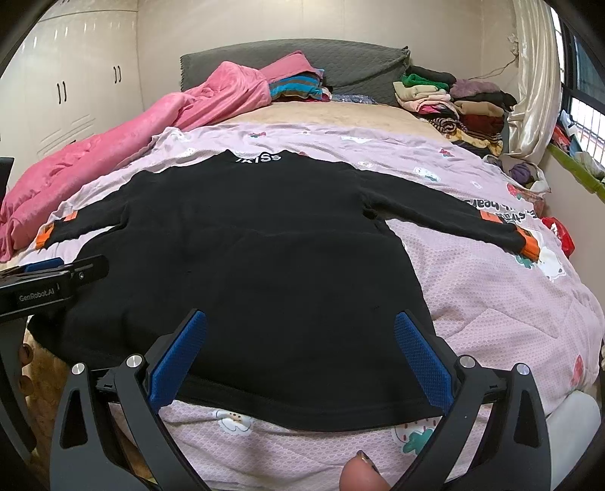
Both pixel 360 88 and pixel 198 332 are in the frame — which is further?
pixel 360 88

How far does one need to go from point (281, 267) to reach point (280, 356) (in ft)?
0.294

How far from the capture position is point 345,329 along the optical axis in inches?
6.87

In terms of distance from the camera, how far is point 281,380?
0.487ft

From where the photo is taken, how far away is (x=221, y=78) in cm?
113.7

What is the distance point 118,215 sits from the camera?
0.312 metres

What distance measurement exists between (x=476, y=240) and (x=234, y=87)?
4.473 ft

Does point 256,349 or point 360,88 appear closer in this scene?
point 256,349

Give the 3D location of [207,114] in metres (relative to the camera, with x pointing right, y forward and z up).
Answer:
(-0.445, 0.916, 0.640)

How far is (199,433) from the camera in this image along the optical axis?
12.7 cm

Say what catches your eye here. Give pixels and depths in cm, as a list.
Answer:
- grey headboard [340,60]: 151.6 cm

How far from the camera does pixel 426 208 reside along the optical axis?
312 millimetres

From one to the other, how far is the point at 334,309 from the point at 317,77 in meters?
1.883

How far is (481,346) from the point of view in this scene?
0.154 meters

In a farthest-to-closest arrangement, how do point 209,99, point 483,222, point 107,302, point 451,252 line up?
point 209,99
point 483,222
point 451,252
point 107,302

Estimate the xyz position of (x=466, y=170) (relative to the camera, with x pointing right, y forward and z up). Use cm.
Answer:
(45.1, 48.8, 21.0)

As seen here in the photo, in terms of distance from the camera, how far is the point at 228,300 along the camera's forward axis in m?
0.197

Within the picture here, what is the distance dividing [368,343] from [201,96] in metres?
1.580
